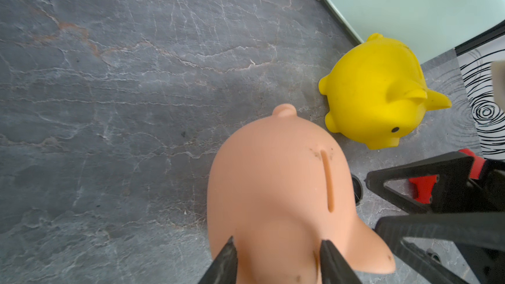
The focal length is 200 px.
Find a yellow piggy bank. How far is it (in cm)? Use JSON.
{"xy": [377, 96], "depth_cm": 19.4}
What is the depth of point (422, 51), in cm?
29.3
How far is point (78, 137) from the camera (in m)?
0.137
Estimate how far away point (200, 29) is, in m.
0.201
